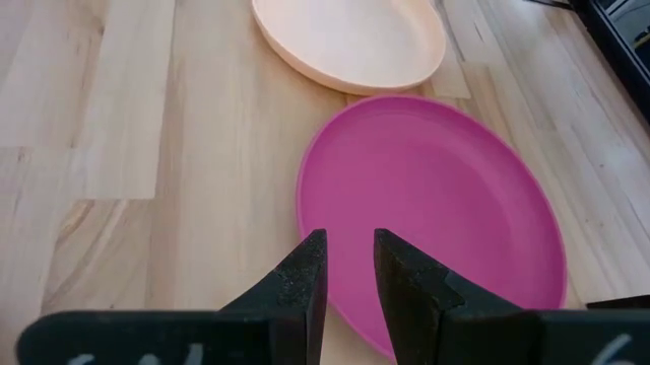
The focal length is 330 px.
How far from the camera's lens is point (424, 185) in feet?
0.827

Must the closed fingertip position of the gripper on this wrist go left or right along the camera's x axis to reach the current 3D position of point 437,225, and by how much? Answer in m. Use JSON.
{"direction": "right", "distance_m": 0.072}

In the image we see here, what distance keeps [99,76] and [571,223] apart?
0.391 metres

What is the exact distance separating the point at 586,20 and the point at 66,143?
2.052ft

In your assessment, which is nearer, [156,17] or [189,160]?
[189,160]

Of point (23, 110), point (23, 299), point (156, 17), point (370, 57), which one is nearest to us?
point (23, 299)

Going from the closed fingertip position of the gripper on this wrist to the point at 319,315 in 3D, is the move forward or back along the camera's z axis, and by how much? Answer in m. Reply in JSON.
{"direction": "back", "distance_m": 0.027}

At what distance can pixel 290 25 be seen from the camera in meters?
0.298

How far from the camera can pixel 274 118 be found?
249 mm

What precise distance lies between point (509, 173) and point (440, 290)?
0.764 feet

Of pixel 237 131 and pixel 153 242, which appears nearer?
pixel 153 242

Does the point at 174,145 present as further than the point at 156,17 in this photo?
No

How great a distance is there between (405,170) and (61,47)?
0.261 meters

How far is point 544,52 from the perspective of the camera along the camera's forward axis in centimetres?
40.1

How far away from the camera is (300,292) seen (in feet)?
0.215

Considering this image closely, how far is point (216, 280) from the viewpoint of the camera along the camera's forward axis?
0.189m

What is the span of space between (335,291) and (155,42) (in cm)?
22.7

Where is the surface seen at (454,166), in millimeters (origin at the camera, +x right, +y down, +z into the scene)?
(106, -15, 266)

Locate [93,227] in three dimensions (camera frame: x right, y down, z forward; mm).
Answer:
(-129, 24, 183)

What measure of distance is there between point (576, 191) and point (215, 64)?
339 mm

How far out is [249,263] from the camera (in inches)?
7.79

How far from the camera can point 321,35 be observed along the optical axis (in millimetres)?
302

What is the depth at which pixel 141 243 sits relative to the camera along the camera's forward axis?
18.6 cm

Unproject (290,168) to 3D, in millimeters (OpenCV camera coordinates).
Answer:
(-23, -11, 234)

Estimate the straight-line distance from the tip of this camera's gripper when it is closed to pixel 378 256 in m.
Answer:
0.012

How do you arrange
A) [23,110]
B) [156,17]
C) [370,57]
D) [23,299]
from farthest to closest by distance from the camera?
[370,57]
[156,17]
[23,110]
[23,299]

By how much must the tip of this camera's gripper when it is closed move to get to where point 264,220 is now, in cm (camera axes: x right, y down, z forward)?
(-4.9, 0.4, 10.3)
